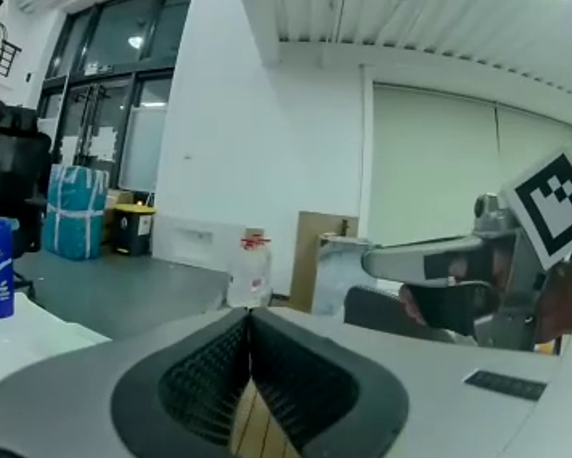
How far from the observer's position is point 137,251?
2259 millimetres

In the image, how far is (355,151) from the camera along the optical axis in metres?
2.367

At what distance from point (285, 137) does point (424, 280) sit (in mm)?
2390

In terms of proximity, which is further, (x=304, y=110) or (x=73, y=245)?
(x=304, y=110)

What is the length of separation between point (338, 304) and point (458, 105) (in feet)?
8.449

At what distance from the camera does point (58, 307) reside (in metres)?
1.013

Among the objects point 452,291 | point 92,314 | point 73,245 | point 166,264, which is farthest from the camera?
point 166,264

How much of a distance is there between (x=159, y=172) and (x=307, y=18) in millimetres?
2279

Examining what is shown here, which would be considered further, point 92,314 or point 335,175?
point 335,175

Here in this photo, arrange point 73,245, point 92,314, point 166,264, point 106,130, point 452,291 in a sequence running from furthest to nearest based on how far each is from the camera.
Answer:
1. point 106,130
2. point 166,264
3. point 73,245
4. point 92,314
5. point 452,291

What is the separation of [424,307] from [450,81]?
309.1 cm

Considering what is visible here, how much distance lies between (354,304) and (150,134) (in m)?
3.164

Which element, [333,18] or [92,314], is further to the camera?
[333,18]

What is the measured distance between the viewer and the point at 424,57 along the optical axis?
85.15 inches

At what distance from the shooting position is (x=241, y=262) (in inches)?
69.59

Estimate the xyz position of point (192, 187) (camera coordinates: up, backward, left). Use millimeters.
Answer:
(440, -2451, 1010)

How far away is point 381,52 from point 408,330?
2739mm

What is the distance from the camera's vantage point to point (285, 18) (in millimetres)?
1833

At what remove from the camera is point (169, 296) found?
5.197 ft

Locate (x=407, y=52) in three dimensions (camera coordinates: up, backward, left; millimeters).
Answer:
(1867, -2165, -1417)

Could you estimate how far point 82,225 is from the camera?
1.716 m

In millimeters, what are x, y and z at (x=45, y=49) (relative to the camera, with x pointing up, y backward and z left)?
(3113, -2270, 4203)

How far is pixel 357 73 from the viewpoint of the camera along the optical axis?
7.495 feet
